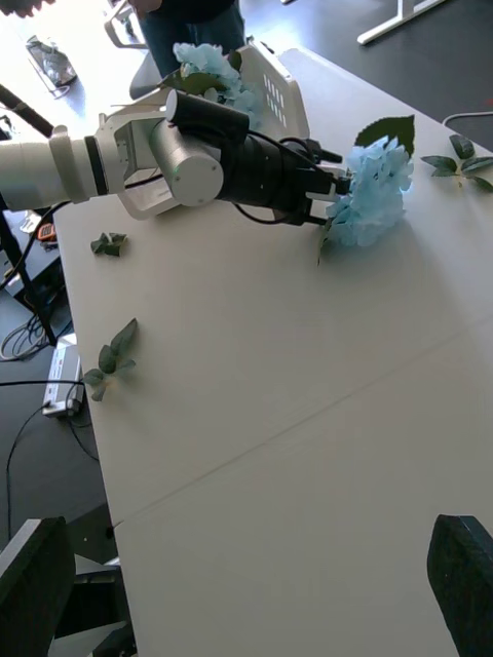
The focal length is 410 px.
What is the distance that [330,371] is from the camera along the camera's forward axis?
0.508 metres

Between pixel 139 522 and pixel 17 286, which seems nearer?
pixel 139 522

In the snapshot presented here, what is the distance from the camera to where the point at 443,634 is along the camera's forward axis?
34.5 cm

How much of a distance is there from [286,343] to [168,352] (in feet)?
0.579

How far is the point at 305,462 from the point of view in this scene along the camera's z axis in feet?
1.500

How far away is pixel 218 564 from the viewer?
42.8 centimetres

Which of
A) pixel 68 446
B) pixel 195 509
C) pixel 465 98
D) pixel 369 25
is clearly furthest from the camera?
pixel 369 25

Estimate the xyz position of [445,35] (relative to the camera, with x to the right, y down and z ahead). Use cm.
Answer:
(112.1, -162.1, 219.5)

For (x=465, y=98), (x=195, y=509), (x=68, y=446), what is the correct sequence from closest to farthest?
1. (x=195, y=509)
2. (x=68, y=446)
3. (x=465, y=98)

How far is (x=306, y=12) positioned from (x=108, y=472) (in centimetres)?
351.0

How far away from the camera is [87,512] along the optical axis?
4.508ft

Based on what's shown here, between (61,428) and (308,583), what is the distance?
1.442m

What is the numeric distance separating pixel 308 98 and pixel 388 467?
77.6 centimetres

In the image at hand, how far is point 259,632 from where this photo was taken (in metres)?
0.385

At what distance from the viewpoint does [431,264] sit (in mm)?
547

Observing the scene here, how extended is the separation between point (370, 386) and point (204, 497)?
0.771 ft

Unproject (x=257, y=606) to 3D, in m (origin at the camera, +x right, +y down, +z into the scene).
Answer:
(0.016, 0.275, 0.397)

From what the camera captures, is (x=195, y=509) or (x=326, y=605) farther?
(x=195, y=509)

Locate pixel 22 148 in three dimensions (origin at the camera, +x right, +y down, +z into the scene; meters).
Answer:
(-0.223, -0.185, 0.407)

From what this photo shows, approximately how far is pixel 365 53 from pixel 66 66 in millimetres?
2727

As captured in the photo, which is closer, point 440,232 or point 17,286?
point 440,232

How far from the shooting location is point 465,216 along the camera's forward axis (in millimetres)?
573

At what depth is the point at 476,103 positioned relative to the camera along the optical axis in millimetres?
1826
